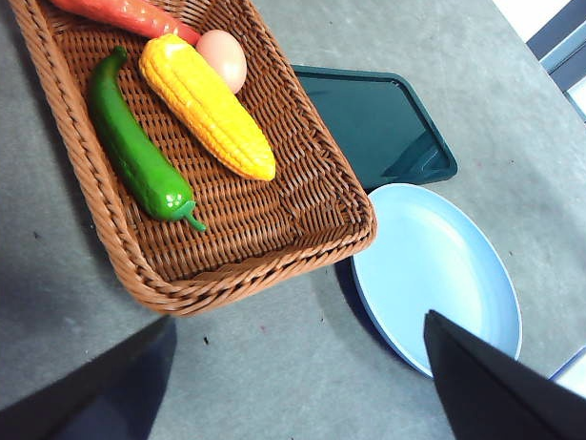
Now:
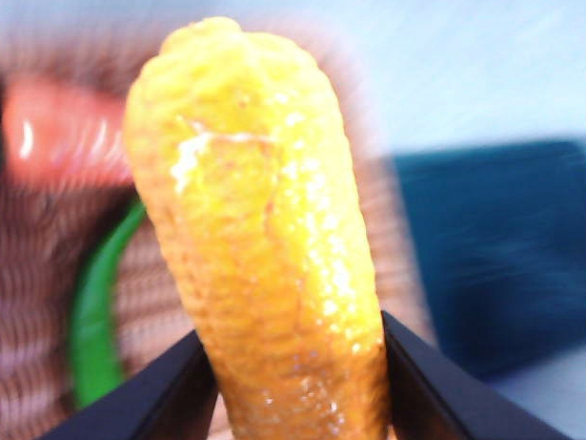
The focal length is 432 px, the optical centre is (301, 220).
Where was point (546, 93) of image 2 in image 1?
[372, 50]
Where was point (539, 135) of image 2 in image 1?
[373, 70]
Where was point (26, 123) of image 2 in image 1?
out of view
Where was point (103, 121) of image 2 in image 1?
out of view
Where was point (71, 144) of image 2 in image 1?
out of view
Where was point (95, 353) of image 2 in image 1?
[117, 112]
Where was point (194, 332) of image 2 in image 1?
on the gripper
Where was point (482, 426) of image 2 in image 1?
on the gripper
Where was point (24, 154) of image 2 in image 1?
out of view
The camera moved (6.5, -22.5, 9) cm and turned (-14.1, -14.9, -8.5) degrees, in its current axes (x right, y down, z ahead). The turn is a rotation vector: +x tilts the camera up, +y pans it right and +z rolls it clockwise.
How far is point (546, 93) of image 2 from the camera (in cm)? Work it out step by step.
Same point in image 1: (372, 50)
Lens distortion: small
Without the rotation = (372, 50) rotated by (14.1, 14.9, 8.5) degrees = (558, -89)
Parallax in y = -89 - 93 = -182 px
Pixels from centre = -89 - 220 = -309 px
Depth = (focal length * move down - pixels from centre * move ahead) / parallax = (432 * (-22.5) - (-309) * 9) / (-182) = (-9720 - (-2781)) / (-182) = -6939 / (-182) = 38.1 cm
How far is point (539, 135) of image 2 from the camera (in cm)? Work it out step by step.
Same point in image 1: (373, 70)
Lens distortion: small
Without the rotation = (373, 70) rotated by (14.1, 14.9, 8.5) degrees = (553, -61)
Parallax in y = -61 - 135 = -196 px
Pixels from centre = -61 - 220 = -281 px
Depth = (focal length * move down - pixels from centre * move ahead) / parallax = (432 * (-22.5) - (-281) * 9) / (-196) = (-9720 - (-2529)) / (-196) = -7191 / (-196) = 36.7 cm
